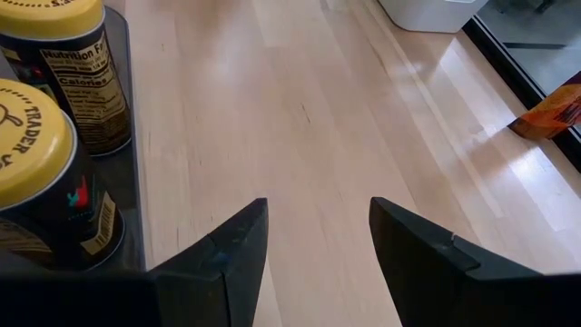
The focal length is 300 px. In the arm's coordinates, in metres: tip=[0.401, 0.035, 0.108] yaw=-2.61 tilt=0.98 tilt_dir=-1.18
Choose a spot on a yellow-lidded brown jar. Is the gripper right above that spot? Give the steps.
Yellow-lidded brown jar: pixel (53, 34)
Where the gripper would land: (272, 281)
Error right in the picture ≈ -0.121 m
Error up in the picture ≈ 0.077 m
Picture right, in the arm's axes = (cos(yaw), sin(yaw)) = (cos(-2.61), sin(-2.61)) = (-0.862, -0.507)
Picture up, in the arm's axes = (-sin(yaw), cos(yaw)) = (0.507, -0.862)
Move = error right * picture right + error up * picture up = -0.121 * (-0.862, -0.507) + 0.077 * (0.507, -0.862) = (0.143, -0.005) m
Goal = tip + move = (0.401, 0.035) + (0.143, -0.005) = (0.544, 0.030) m
Length of the move = sqrt(0.143^2 + (-0.005)^2) = 0.143 m
Lined up (within 0.02 m)? 0.143 >= 0.02, so no
